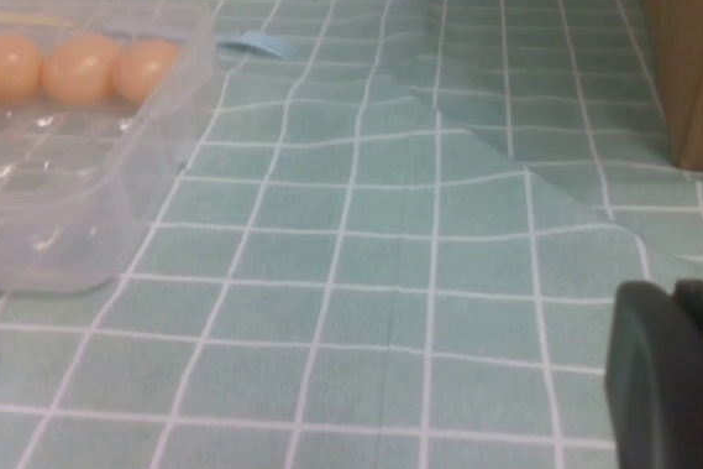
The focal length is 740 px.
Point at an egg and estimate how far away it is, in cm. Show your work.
Position in the image: (77, 69)
Edge pixels: (45, 62), (110, 74)
Size in pixels = sqrt((110 - 45)^2 + (74 - 62)^2) = 66 px
Physical size: about 3.9 cm
Distance = focal length * physical size / size in pixels = 740 * 3.9 / 66 = 43.7 cm
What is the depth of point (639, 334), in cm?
9.3
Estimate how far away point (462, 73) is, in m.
0.495
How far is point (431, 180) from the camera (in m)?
0.390
